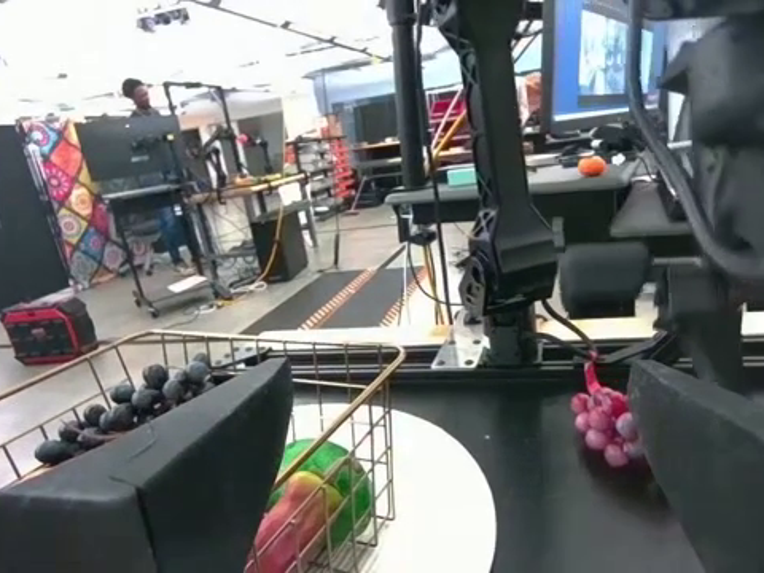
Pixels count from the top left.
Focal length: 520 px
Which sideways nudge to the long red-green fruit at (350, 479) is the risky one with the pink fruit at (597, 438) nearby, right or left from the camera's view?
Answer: right
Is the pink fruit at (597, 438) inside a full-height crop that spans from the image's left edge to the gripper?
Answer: no
